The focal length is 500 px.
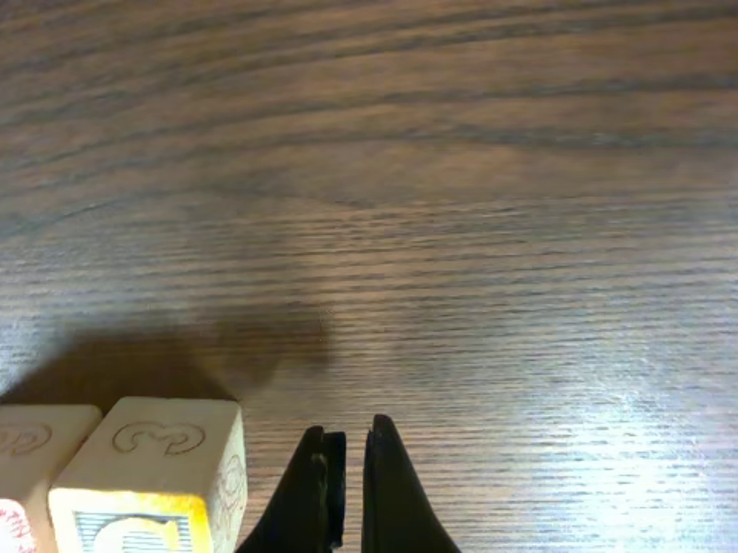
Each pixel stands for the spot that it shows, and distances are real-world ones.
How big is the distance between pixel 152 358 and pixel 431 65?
85 millimetres

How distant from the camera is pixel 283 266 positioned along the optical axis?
0.104 meters

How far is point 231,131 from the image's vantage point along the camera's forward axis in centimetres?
9.4

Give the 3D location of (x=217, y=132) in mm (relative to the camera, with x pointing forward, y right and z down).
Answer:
(94, -29, -28)

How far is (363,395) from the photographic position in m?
0.114

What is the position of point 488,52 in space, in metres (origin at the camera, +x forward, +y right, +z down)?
(0.091, 0.021, -0.040)

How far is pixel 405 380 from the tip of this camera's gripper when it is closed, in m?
0.026

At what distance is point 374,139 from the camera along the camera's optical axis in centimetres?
9.5

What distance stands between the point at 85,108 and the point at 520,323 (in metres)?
0.098

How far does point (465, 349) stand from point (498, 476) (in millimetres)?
36

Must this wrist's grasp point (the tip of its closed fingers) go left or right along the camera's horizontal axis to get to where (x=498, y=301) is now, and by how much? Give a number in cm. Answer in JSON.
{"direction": "right", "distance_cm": 3.4}

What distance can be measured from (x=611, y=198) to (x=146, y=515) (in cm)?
10.6

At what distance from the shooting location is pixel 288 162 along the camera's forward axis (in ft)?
0.317

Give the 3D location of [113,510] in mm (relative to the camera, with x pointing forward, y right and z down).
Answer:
(88, -47, 43)

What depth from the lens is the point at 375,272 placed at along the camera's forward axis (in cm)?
10.4

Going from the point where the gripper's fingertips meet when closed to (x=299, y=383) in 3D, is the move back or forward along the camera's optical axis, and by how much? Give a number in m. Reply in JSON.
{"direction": "forward", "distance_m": 0.018}

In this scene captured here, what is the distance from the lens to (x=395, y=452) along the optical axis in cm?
7.9

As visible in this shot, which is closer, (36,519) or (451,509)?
(36,519)

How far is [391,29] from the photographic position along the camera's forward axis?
0.089 meters

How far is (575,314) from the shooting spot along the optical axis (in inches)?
4.25

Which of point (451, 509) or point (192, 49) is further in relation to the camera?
point (451, 509)

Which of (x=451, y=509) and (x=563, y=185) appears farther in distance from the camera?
(x=451, y=509)

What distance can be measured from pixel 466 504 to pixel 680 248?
7.6cm

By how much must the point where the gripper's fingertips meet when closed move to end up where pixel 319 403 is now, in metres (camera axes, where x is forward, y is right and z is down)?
(0.020, -0.004, -0.005)
